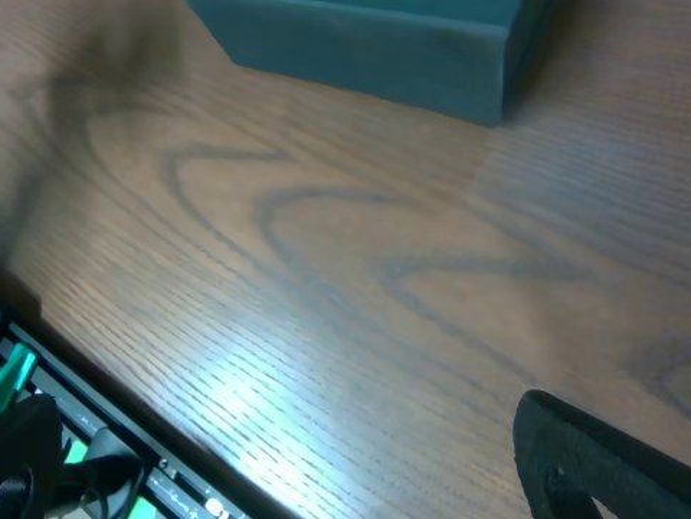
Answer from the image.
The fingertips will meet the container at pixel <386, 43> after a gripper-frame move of two inches to the right, three inches up and eight inches forward.
